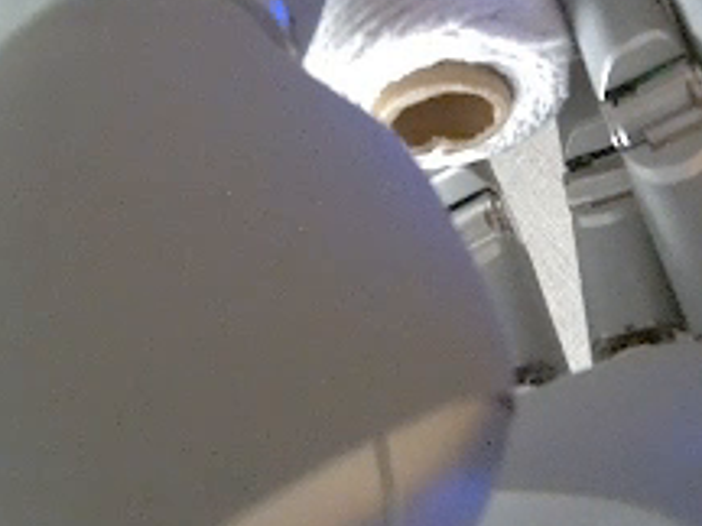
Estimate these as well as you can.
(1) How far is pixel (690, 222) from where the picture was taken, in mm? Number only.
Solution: 98
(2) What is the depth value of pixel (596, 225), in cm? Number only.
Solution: 12.2
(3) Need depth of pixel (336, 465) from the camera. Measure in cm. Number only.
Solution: 5.1
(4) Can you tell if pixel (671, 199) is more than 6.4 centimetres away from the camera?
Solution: Yep.
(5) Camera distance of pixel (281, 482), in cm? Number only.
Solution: 5.0
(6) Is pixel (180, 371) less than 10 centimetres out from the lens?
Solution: Yep.
